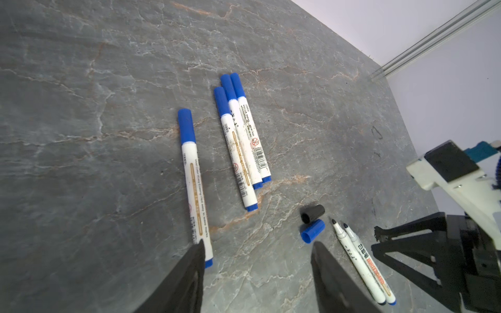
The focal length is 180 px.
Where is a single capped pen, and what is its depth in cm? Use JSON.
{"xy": [194, 186], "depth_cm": 15.6}
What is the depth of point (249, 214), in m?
0.190
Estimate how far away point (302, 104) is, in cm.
30.6
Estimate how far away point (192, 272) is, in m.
0.085
